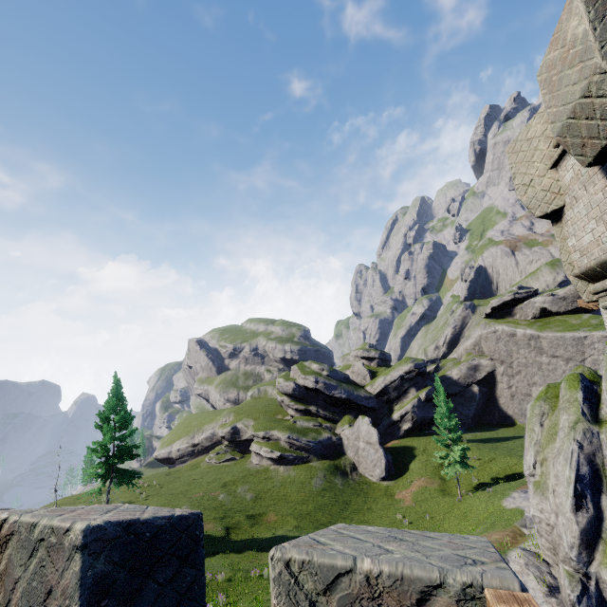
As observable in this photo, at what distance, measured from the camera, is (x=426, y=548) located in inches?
79.2

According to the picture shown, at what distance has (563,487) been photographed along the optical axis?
15.1 meters

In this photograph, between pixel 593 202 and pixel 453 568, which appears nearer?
pixel 453 568

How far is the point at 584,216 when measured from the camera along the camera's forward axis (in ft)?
17.1

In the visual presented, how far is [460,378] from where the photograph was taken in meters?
58.0

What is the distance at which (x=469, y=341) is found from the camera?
62219 mm

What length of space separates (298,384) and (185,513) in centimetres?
5410

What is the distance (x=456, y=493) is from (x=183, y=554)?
4373 centimetres

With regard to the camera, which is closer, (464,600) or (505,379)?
(464,600)

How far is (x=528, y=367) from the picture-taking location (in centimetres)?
5112

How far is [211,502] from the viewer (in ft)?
124

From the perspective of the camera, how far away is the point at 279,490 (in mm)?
40781

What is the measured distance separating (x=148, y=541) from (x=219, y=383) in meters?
81.3

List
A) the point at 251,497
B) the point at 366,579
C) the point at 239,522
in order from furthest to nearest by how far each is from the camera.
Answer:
the point at 251,497 → the point at 239,522 → the point at 366,579

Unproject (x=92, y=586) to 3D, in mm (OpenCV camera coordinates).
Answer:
(-1672, 2243, 2404)

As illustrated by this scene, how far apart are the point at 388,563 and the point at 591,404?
23.7 m

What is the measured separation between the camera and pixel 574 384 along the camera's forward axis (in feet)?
62.1

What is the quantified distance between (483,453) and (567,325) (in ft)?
84.8

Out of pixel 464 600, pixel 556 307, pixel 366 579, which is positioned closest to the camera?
pixel 464 600

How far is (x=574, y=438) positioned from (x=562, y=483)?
8.30 ft

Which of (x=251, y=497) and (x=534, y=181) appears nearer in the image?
(x=534, y=181)

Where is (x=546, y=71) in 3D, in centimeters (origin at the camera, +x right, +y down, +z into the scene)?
(369, -351, 460)

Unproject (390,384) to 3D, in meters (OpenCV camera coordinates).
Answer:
(15.82, 14.79, 55.34)
